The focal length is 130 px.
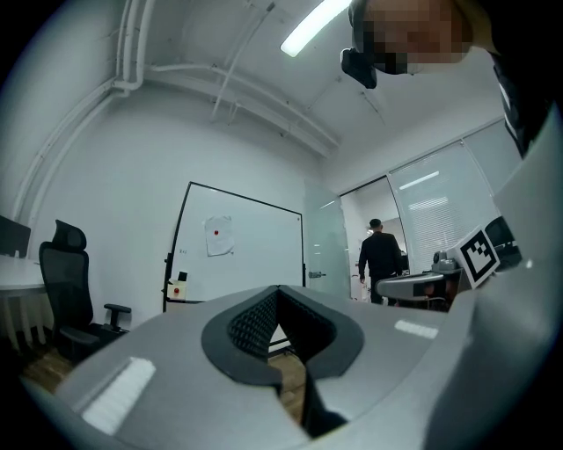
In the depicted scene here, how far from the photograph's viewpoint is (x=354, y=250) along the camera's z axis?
2206 millimetres

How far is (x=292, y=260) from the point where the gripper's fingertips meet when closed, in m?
1.284

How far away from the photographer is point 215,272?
89.2 centimetres

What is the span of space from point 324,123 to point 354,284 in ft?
10.078

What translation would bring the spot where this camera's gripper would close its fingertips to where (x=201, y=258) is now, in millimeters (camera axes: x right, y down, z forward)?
(-582, 207, 751)

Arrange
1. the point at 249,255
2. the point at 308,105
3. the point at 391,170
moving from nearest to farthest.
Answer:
the point at 249,255 < the point at 391,170 < the point at 308,105

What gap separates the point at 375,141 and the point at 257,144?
2.126 metres

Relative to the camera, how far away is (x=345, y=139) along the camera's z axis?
2440 mm

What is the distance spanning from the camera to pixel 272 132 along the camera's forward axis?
2334 mm

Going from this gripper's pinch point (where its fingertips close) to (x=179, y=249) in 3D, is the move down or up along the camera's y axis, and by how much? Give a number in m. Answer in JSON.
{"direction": "down", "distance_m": 0.131}

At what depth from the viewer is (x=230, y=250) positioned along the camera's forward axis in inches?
39.47

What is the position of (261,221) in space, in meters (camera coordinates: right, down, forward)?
(-0.177, -0.010, 1.250)

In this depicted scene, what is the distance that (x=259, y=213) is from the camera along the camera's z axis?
1.258 metres

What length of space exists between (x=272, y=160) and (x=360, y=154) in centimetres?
169.6

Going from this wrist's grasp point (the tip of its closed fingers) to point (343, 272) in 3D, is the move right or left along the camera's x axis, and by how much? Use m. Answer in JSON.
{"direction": "right", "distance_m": 0.972}

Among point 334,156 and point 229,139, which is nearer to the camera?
point 229,139

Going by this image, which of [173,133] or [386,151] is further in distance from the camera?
[386,151]

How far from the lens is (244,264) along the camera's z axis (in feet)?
3.411

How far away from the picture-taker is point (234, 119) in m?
1.854

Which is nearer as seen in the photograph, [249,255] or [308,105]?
[249,255]

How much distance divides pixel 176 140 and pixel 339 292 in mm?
2995

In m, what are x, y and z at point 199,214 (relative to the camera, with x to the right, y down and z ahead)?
(-0.627, -0.063, 0.933)

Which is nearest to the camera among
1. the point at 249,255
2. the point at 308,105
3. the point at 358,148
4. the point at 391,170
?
the point at 249,255

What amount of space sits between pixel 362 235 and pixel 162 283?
2.845 meters

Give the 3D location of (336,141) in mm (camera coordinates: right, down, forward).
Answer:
(1224, -1792, 2502)

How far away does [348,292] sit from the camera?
1.844 m

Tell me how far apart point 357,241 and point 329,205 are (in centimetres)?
90.1
